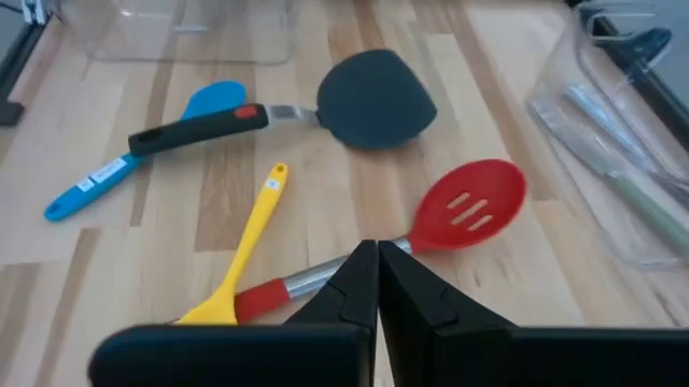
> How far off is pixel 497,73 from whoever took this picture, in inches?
17.5in
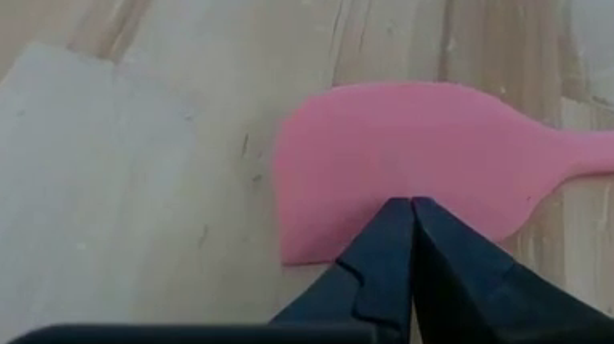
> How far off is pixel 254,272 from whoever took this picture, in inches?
4.5in
